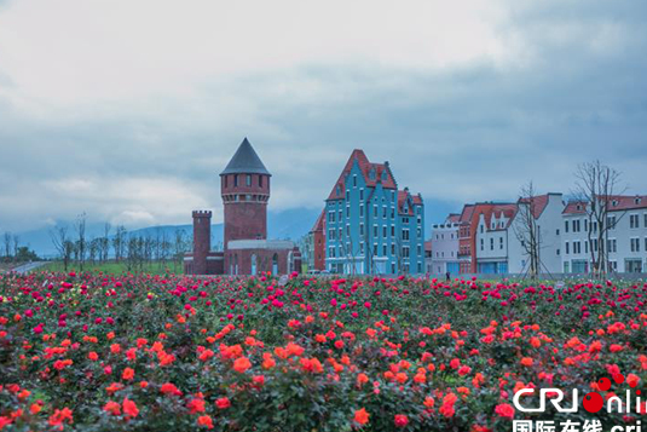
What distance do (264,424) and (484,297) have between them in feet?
31.2

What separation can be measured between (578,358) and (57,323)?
8.71m

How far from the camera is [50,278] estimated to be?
72.1ft

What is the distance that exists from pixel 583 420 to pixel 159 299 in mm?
10627

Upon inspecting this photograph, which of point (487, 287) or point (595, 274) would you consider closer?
point (487, 287)

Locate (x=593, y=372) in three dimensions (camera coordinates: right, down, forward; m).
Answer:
(2.85, 1.65, 7.27)

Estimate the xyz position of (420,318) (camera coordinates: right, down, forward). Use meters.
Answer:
(1.97, 2.10, 14.08)

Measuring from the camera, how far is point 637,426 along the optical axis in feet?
20.7

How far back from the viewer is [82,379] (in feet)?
27.9

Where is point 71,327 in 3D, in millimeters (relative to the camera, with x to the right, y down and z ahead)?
(-3976, 1759, 11018)

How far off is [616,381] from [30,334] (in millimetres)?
9157

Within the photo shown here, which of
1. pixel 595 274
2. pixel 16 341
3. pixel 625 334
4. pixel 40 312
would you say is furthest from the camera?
pixel 595 274

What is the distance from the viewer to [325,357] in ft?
26.7

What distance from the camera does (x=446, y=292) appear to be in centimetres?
1645

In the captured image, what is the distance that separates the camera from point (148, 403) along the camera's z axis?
21.4 feet

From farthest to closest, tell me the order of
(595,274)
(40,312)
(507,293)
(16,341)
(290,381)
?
1. (595,274)
2. (507,293)
3. (40,312)
4. (16,341)
5. (290,381)

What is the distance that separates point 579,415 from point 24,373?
5813 mm

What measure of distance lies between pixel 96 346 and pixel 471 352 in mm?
5212

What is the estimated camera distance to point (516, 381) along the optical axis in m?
6.77

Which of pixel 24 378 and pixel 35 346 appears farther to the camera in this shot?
pixel 35 346

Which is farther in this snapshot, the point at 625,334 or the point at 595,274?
the point at 595,274

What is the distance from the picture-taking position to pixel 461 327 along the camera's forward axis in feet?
42.0

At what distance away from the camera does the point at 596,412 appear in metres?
6.42
